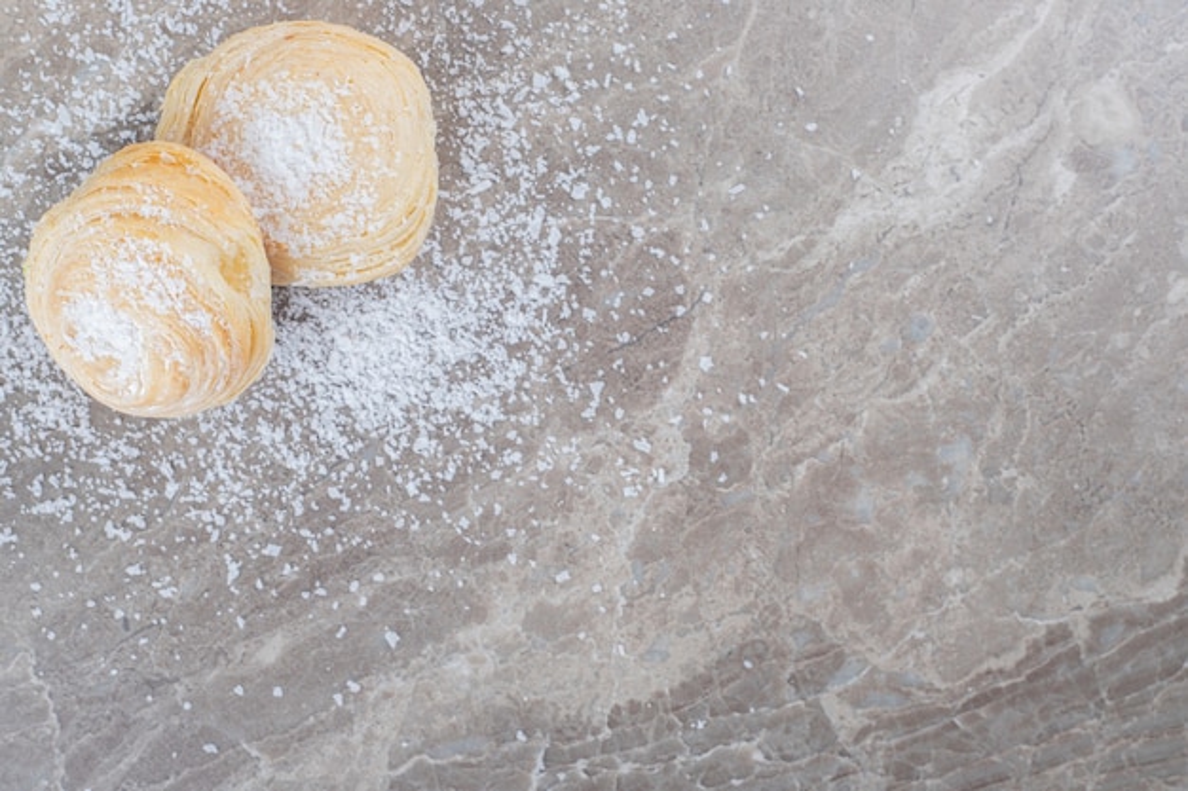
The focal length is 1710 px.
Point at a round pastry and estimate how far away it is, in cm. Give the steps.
Pixel: (315, 145)
Endpoints: (221, 44), (416, 253)
Size in pixels = √((416 − 221)² + (253 − 44)²) = 286 px
True size ≈ 6.7 cm
Depth = focal length × true size / size in pixels = 1710 × 6.7 / 286 = 40.1 cm
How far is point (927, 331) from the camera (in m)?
0.440
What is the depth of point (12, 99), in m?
0.429
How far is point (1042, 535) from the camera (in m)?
0.445
